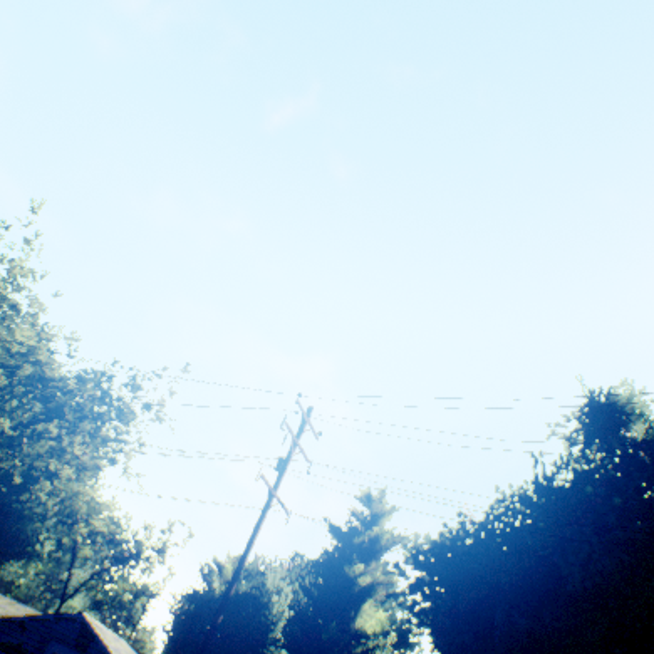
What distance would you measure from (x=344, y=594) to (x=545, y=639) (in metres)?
16.4

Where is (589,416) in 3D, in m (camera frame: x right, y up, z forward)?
(16.23, -5.64, 33.86)

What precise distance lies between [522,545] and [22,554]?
216ft

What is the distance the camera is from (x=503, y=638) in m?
28.4

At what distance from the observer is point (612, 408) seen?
113ft

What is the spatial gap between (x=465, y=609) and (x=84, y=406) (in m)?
34.4

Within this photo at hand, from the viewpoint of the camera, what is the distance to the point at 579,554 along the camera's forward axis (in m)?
23.7

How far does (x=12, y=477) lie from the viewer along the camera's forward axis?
36.0 meters

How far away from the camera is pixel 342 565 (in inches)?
1564

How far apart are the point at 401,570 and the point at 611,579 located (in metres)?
17.4

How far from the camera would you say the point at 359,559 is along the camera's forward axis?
41.3 metres

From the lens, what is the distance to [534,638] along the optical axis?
29364 millimetres

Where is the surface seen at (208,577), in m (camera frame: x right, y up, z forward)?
(-13.75, -29.03, 60.64)

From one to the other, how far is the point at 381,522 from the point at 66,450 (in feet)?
84.8

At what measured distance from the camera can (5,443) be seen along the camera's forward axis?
3663cm

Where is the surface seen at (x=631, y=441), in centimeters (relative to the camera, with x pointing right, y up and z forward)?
(1781, -681, 3207)

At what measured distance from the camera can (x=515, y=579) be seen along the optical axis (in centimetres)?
3062

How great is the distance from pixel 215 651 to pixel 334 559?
2264 cm
